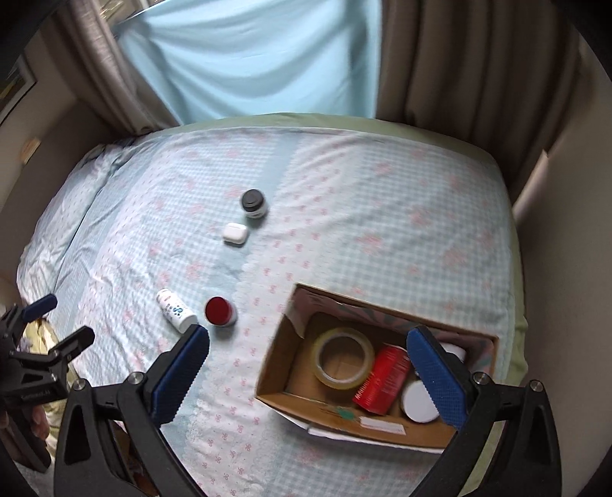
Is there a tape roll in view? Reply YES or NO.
YES
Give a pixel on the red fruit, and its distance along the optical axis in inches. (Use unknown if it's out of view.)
unknown
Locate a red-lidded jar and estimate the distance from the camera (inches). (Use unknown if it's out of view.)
[219, 311], 15.3 inches
